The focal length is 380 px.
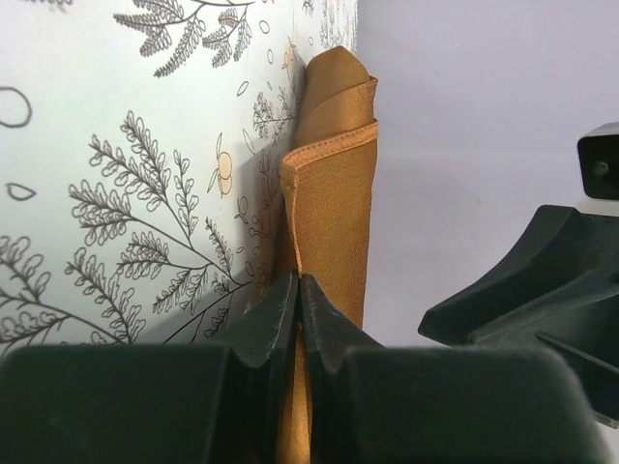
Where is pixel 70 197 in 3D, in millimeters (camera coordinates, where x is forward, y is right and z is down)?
(63, -39, -6)

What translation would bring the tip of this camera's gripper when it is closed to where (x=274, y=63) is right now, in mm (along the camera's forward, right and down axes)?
(8, -10, -90)

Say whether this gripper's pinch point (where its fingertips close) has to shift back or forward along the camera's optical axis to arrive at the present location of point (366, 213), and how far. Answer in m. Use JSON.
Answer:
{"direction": "forward", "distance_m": 0.042}

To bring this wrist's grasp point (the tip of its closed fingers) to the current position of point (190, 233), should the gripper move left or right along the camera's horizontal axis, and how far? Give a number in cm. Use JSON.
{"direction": "left", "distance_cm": 2.9}

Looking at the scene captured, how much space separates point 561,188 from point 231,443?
1.722 ft

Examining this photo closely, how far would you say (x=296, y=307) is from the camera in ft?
0.381

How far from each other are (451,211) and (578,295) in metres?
0.327

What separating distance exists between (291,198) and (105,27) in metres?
0.089

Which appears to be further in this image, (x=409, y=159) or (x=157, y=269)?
(x=409, y=159)

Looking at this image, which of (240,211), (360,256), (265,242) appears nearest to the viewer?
(240,211)

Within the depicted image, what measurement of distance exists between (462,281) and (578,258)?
0.306 meters

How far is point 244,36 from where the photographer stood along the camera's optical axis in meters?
0.127

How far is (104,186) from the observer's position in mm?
71

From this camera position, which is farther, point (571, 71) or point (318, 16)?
point (571, 71)

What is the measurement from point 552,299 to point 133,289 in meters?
0.174

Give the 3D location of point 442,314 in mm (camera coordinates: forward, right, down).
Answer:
(185, 69, 39)

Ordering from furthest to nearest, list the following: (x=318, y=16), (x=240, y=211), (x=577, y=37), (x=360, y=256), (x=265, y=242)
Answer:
(x=577, y=37), (x=318, y=16), (x=360, y=256), (x=265, y=242), (x=240, y=211)

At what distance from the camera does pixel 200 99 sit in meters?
0.103

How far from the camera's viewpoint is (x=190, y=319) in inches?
4.13

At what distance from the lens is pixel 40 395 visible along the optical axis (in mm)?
31

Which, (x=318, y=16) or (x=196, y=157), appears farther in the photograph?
(x=318, y=16)

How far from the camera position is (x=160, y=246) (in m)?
0.089

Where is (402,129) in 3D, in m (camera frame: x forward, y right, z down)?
(0.466, 0.124, -0.131)

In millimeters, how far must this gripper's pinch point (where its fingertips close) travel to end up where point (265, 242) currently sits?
24

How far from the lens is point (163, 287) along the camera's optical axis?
0.092 metres

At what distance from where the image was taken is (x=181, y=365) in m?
0.032

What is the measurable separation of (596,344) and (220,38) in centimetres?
20.6
